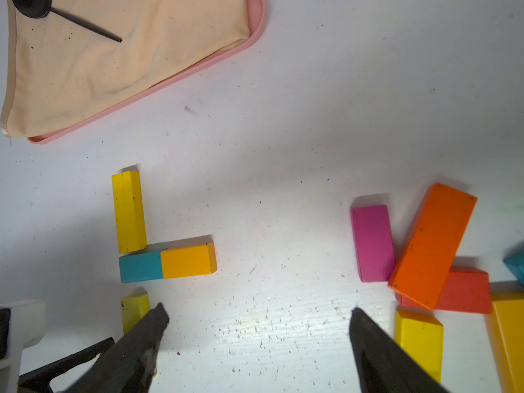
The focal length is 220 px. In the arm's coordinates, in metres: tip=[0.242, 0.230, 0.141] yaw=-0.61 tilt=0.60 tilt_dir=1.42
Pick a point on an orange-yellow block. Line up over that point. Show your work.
Orange-yellow block: at (191, 261)
Spot straight below the gripper: (290, 258)
Gap right in the picture: about -0.104 m
Gap up in the picture: about -0.005 m
Picture right, in the arm's axes = (cos(yaw), sin(yaw)) = (cos(-0.61), sin(-0.61)) = (0.820, -0.573)
Picture up, in the arm's axes = (-sin(yaw), cos(yaw)) = (0.573, 0.820)
Move = gap right * picture right + gap up * picture up = -0.104 * (0.820, -0.573) + (-0.005) * (0.573, 0.820) = (-0.088, 0.055) m
Goal = tip + move = (0.242, 0.230) + (-0.088, 0.055) = (0.154, 0.285) m
Length of the move = sqrt((-0.088)^2 + 0.055^2) = 0.104 m
Already lined up (within 0.02 m)? 0.104 >= 0.02, so no
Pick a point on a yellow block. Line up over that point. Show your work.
Yellow block: at (512, 351)
Spot straight below the gripper: (290, 258)
Gap right in the picture: about 0.161 m
Gap up in the picture: about -0.050 m
Picture right, in the arm's axes = (cos(yaw), sin(yaw)) = (cos(-0.61), sin(-0.61)) = (0.820, -0.573)
Picture up, in the arm's axes = (-sin(yaw), cos(yaw)) = (0.573, 0.820)
Move = gap right * picture right + gap up * picture up = 0.161 * (0.820, -0.573) + (-0.050) * (0.573, 0.820) = (0.103, -0.133) m
Goal = tip + move = (0.242, 0.230) + (0.103, -0.133) = (0.345, 0.097) m
Length of the move = sqrt(0.103^2 + (-0.133)^2) = 0.168 m
Already lined up (within 0.02 m)? 0.168 >= 0.02, so no
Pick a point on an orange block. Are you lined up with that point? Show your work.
Orange block: at (431, 246)
Spot straight below the gripper: (290, 258)
Gap right in the picture: about 0.109 m
Gap up in the picture: about 0.020 m
Picture right, in the arm's axes = (cos(yaw), sin(yaw)) = (cos(-0.61), sin(-0.61)) = (0.820, -0.573)
Picture up, in the arm's axes = (-sin(yaw), cos(yaw)) = (0.573, 0.820)
Move = gap right * picture right + gap up * picture up = 0.109 * (0.820, -0.573) + 0.020 * (0.573, 0.820) = (0.101, -0.046) m
Goal = tip + move = (0.242, 0.230) + (0.101, -0.046) = (0.343, 0.184) m
Length of the move = sqrt(0.101^2 + (-0.046)^2) = 0.111 m
Lined up (within 0.02 m)? 0.111 >= 0.02, so no
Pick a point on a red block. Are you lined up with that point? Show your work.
Red block: at (464, 296)
Spot straight below the gripper: (290, 258)
Gap right in the picture: about 0.133 m
Gap up in the picture: about -0.016 m
Picture right, in the arm's axes = (cos(yaw), sin(yaw)) = (cos(-0.61), sin(-0.61)) = (0.820, -0.573)
Picture up, in the arm's axes = (-sin(yaw), cos(yaw)) = (0.573, 0.820)
Move = gap right * picture right + gap up * picture up = 0.133 * (0.820, -0.573) + (-0.016) * (0.573, 0.820) = (0.100, -0.089) m
Goal = tip + move = (0.242, 0.230) + (0.100, -0.089) = (0.342, 0.141) m
Length of the move = sqrt(0.100^2 + (-0.089)^2) = 0.134 m
Lined up (within 0.02 m)? 0.134 >= 0.02, so no
